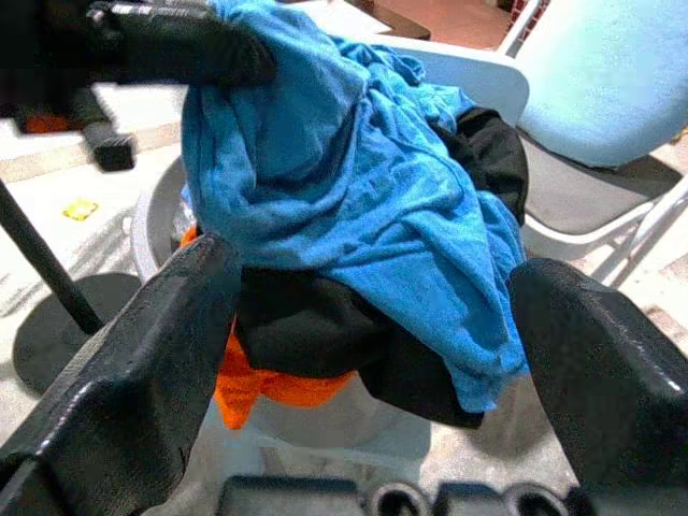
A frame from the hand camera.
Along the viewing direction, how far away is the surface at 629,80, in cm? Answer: 66.2 cm
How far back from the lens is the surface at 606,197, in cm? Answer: 68.1 cm
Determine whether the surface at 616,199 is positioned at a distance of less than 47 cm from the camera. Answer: Nope
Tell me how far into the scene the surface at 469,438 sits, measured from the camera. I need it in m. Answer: 0.839 m
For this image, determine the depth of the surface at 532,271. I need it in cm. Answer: 9.8 cm
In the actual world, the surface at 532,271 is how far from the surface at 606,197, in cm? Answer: 69.5 cm
